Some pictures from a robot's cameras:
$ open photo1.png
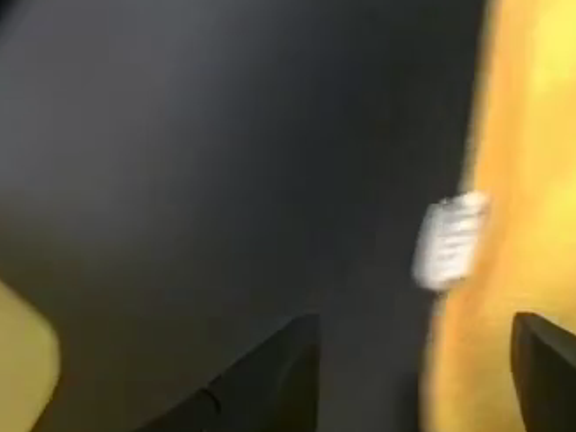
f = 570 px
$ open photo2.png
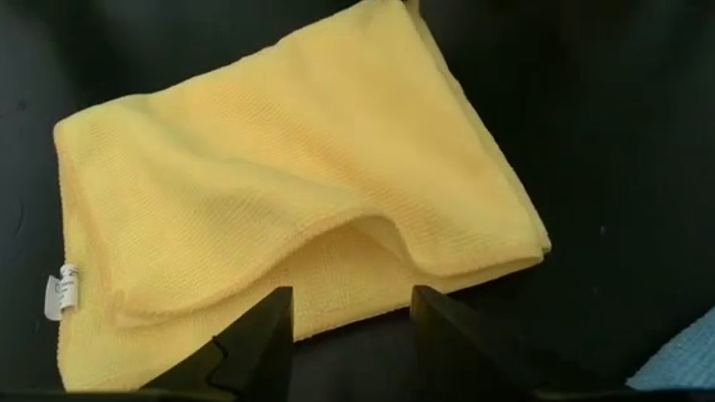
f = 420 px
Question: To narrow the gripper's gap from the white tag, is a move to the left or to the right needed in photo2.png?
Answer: Left

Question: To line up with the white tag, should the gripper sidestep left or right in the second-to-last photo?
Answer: Right

